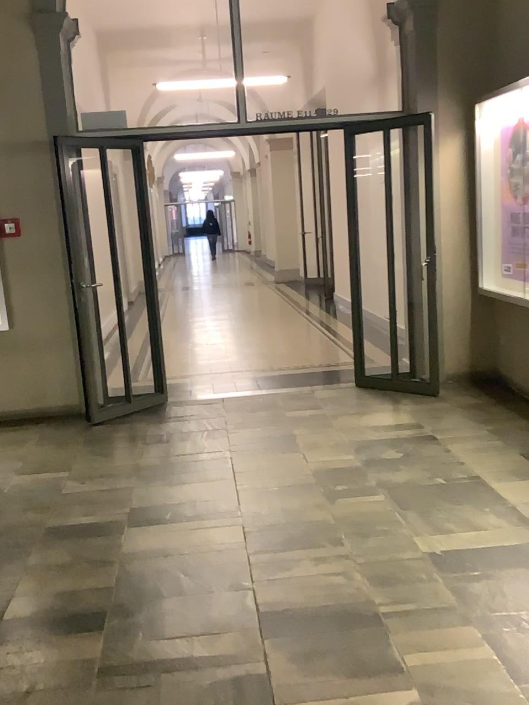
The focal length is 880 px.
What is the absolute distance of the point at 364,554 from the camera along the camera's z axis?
150 inches

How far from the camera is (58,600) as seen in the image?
3551 millimetres

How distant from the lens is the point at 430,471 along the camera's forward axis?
16.1ft

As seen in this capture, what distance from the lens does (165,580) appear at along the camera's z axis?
3.68 m

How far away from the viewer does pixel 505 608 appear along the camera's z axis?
322cm

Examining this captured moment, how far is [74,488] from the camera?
194 inches

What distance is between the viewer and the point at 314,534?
408 centimetres

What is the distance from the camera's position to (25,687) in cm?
289
